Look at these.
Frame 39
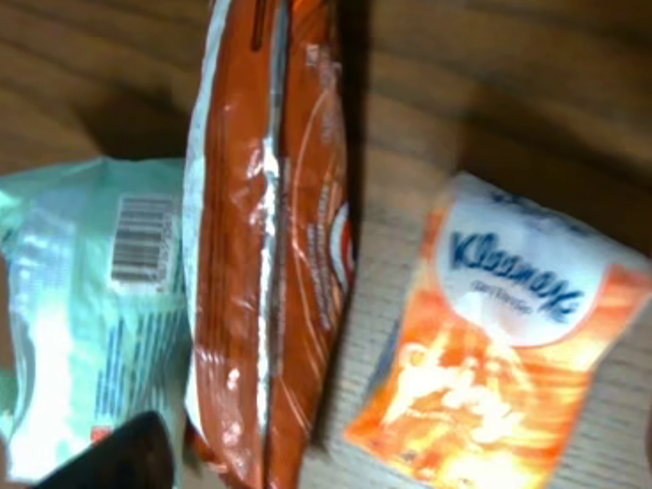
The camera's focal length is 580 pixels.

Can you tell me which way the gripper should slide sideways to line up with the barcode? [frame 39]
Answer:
left
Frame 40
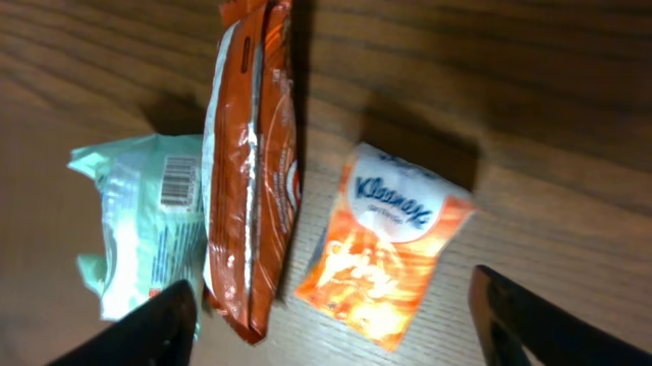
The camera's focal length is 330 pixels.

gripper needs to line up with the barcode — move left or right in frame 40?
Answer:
left
